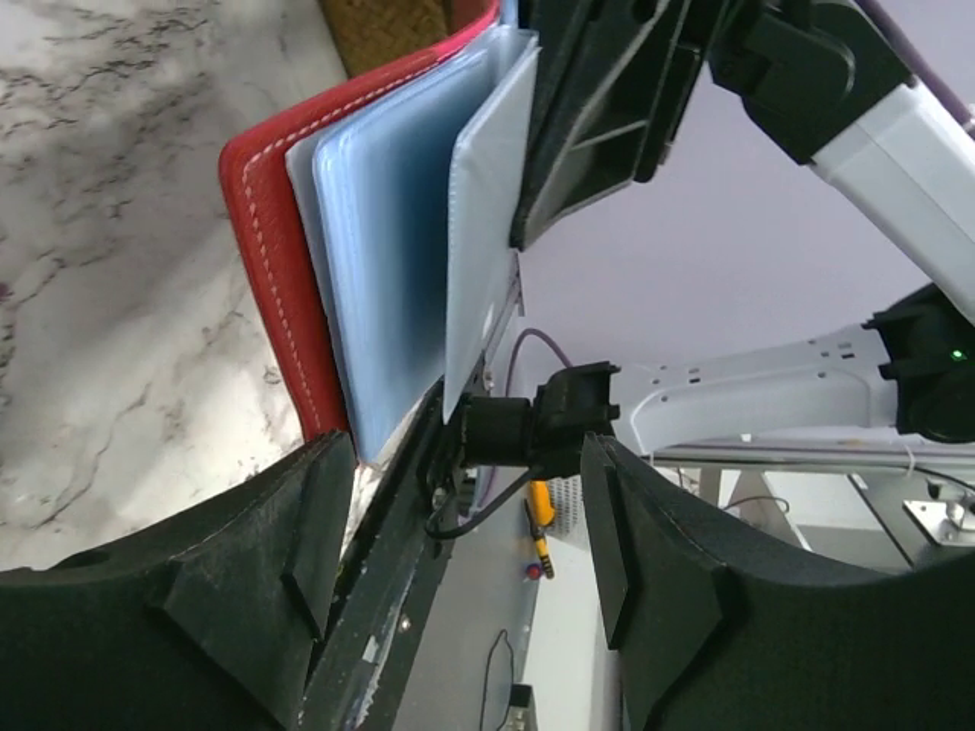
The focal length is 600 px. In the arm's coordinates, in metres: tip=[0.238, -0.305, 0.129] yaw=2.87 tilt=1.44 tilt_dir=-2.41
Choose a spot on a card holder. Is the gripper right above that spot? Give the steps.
Card holder: at (274, 259)
Spot straight below the gripper: (88, 446)
Offset right in the picture ≈ -0.051 m (measured parallel to the ground, though from here the point appears right of the landing spot)
Offset up in the picture ≈ 0.035 m
Picture right, in the arm's axes = (cos(yaw), sin(yaw)) = (cos(2.87), sin(2.87)) = (-0.963, 0.268)
Picture up, in the arm's axes = (-sin(yaw), cos(yaw)) = (-0.268, -0.963)
Move = offset right × picture right + offset up × picture up = -0.051 × (-0.963, 0.268) + 0.035 × (-0.268, -0.963) = (0.040, -0.047) m
Goal = tip + move = (0.238, -0.305) + (0.040, -0.047) = (0.278, -0.352) m
Distance to move = √(0.040² + (-0.047)²) = 0.062 m
Lined up (within 0.02 m)? 0.062 ≥ 0.02, so no
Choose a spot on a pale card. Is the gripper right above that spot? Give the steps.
Pale card: at (492, 229)
Spot straight below the gripper: (88, 446)
Offset right in the picture ≈ 0.004 m
Offset up in the picture ≈ 0.057 m
Picture right, in the arm's axes = (cos(yaw), sin(yaw)) = (cos(2.87), sin(2.87)) = (-0.963, 0.268)
Picture up, in the arm's axes = (-sin(yaw), cos(yaw)) = (-0.268, -0.963)
Move = offset right × picture right + offset up × picture up = 0.004 × (-0.963, 0.268) + 0.057 × (-0.268, -0.963) = (-0.019, -0.054) m
Goal = tip + move = (0.238, -0.305) + (-0.019, -0.054) = (0.219, -0.359) m
Distance to move = √((-0.019)² + (-0.054)²) = 0.057 m
Lined up (within 0.02 m)? 0.057 ≥ 0.02, so no
